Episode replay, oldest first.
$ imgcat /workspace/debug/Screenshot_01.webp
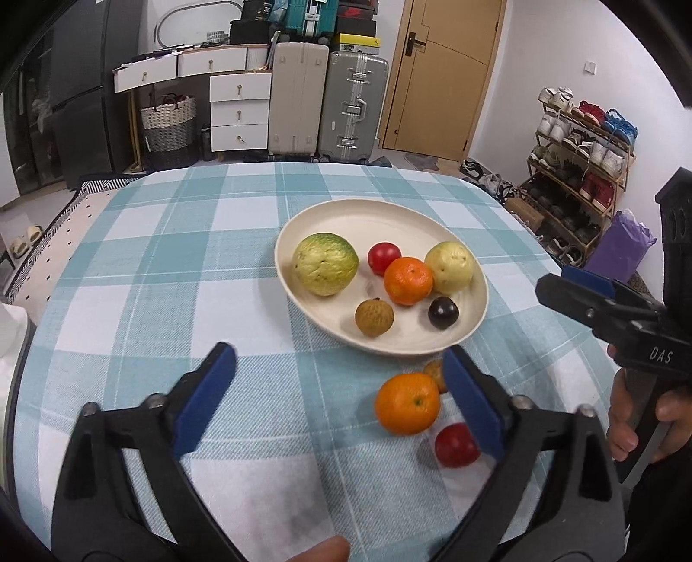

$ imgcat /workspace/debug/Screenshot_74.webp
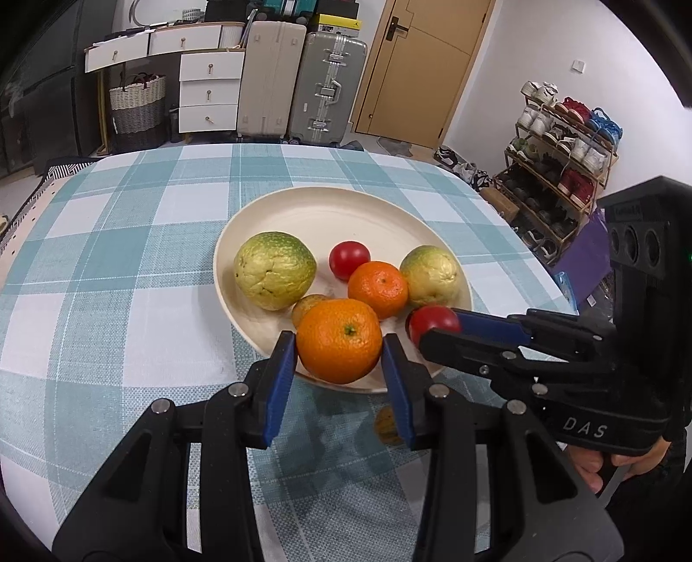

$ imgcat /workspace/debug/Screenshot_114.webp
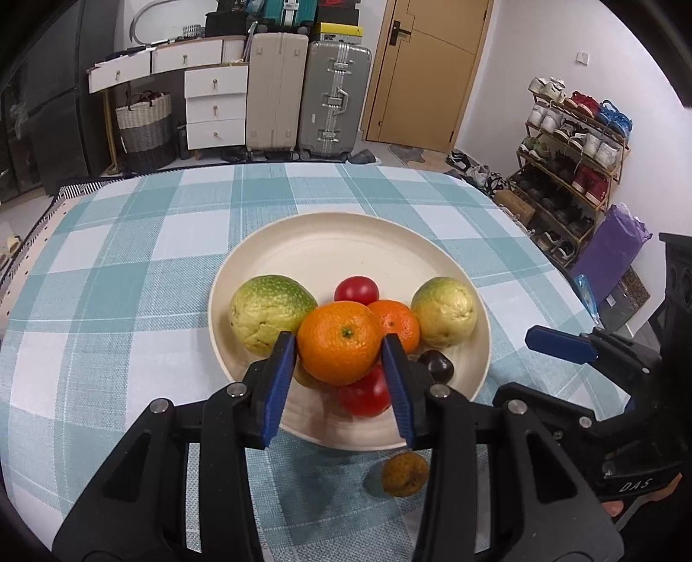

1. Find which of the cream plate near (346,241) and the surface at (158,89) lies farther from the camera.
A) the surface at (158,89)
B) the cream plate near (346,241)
A
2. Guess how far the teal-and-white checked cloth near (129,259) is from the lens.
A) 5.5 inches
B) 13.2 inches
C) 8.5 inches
C
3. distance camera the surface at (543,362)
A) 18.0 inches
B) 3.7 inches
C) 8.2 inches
C
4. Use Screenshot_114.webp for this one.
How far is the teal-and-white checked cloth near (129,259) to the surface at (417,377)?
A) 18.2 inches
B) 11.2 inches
B
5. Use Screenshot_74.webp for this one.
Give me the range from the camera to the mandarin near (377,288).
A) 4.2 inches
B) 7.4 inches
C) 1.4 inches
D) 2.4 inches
B
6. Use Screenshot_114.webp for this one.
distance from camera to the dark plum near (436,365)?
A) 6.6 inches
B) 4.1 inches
A
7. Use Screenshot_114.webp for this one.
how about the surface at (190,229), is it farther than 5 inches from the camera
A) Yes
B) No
A
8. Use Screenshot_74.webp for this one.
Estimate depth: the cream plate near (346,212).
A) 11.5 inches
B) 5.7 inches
A
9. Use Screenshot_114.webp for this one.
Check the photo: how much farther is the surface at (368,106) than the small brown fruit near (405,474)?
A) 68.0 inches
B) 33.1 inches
A
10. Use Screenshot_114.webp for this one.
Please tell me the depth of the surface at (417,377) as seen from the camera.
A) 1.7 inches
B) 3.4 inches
B
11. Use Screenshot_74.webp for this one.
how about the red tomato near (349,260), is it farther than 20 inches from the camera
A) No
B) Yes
A
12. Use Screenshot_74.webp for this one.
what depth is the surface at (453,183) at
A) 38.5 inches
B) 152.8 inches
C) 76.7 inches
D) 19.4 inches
D
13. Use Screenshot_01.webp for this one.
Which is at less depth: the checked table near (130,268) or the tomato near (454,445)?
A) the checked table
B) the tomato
B
